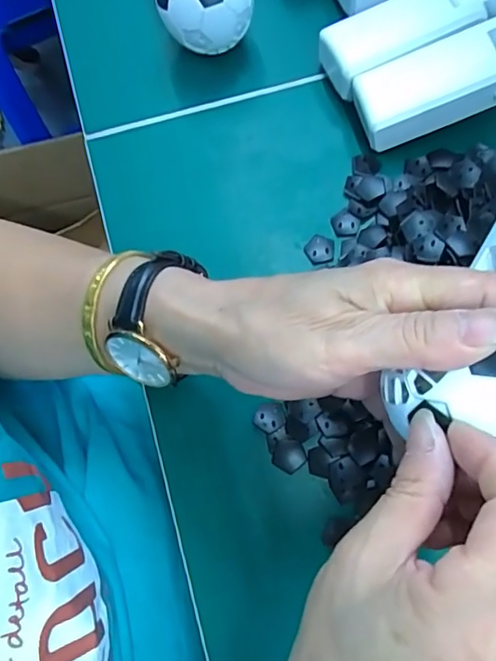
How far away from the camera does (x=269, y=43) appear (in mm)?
385

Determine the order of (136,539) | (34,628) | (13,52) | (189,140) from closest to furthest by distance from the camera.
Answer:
1. (34,628)
2. (136,539)
3. (189,140)
4. (13,52)

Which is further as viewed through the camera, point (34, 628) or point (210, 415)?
point (210, 415)

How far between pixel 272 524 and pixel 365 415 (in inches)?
3.14

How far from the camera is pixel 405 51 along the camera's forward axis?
1.078 feet

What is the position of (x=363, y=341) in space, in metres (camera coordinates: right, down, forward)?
(0.041, 0.004, 0.174)

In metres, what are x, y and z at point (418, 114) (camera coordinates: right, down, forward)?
(0.107, -0.135, 0.314)

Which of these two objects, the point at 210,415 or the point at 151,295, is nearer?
the point at 151,295

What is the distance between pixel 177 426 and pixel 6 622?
131 millimetres

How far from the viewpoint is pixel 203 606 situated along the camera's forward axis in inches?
10.45

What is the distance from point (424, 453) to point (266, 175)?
0.765 ft

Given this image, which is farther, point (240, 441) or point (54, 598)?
point (240, 441)

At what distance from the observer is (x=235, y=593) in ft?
0.866

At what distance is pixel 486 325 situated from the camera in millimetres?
166

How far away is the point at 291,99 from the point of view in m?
0.365

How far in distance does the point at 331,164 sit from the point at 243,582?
26.5 cm

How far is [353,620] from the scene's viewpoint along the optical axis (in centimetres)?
14.5

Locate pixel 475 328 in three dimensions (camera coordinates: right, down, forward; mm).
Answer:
(78, -1, 166)

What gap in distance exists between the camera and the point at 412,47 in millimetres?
329

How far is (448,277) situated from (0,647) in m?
0.213

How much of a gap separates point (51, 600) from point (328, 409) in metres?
0.162

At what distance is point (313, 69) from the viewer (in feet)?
1.207

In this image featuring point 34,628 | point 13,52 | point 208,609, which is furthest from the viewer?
point 13,52
